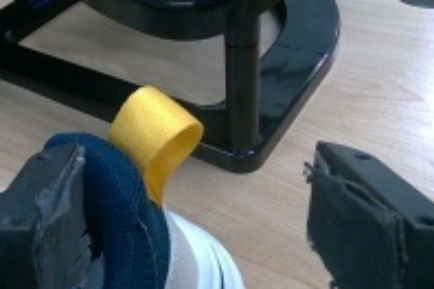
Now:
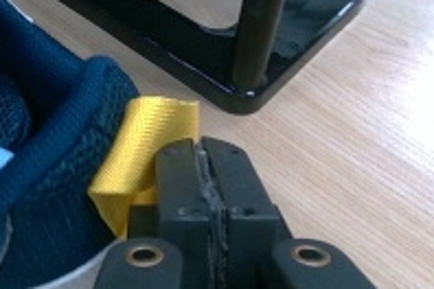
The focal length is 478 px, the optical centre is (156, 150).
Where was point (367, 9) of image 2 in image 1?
[337, 63]
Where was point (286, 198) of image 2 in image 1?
[301, 236]
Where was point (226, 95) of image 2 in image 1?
[230, 158]
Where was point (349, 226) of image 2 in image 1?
hidden
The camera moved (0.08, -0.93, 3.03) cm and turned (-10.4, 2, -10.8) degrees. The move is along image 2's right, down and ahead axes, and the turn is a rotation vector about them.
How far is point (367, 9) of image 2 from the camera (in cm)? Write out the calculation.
Match in image 1: (337, 63)
Lens distortion: small
Without the rotation = (337, 63) rotated by (10.4, -2, 10.8) degrees = (347, 8)
Parallax in x = 347 - 367 = -20 px
Pixels from centre = 347 - 156 = 191 px
Depth = (focal length · move right - pixels from centre · move ahead) / parallax = (478 · 0.08 - 191 · 3.03) / (-20) = (38.24 - 578.73) / (-20) = -540.49 / (-20) = 27.0 cm
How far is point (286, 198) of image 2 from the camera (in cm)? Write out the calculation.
Match in image 1: (301, 236)
Lens distortion: small
Without the rotation = (301, 236) rotated by (10.4, -2, 10.8) degrees = (270, 172)
Parallax in y = 172 - 198 = -26 px
Pixels from centre = 172 - 150 = 22 px
Depth = (focal length · move down - pixels from centre · move ahead) / parallax = (478 · (-0.93) - 22 · 3.03) / (-26) = (-444.54 - 66.66) / (-26) = -511.2 / (-26) = 19.7 cm
